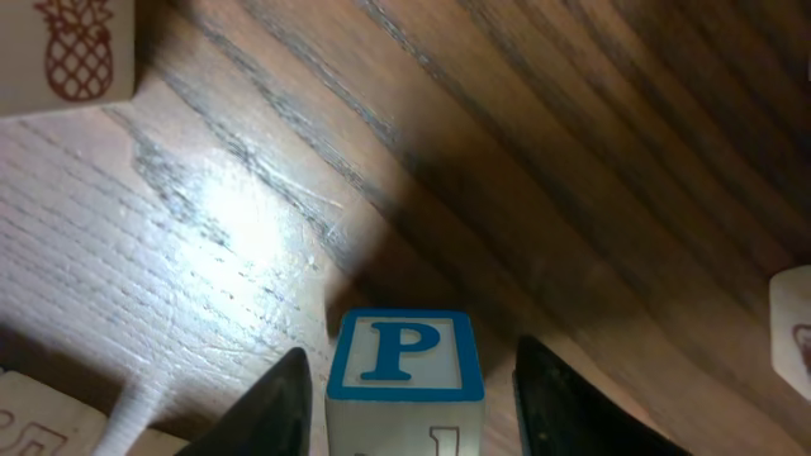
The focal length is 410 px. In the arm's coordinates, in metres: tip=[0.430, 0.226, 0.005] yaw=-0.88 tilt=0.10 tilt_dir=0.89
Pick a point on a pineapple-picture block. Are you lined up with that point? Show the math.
Pineapple-picture block: at (70, 51)
Where the gripper would land: (400, 377)
Offset right in the image ≈ -0.054 m
Offset up in the image ≈ 0.068 m
Image right, in the arm's axes = (cos(yaw), sin(yaw)) = (cos(-0.88), sin(-0.88)) = (0.637, -0.771)
Image up, in the arm's axes = (-sin(yaw), cos(yaw)) = (0.771, 0.637)
Move = offset right · image right + offset up · image up = -0.054 · (0.637, -0.771) + 0.068 · (0.771, 0.637) = (0.018, 0.085) m
Goal = tip + move = (0.430, 0.226) + (0.018, 0.085) = (0.448, 0.311) m
Distance to move = √(0.018² + 0.085²) = 0.087 m
Lined up (within 0.02 m)? 0.087 ≥ 0.02, so no
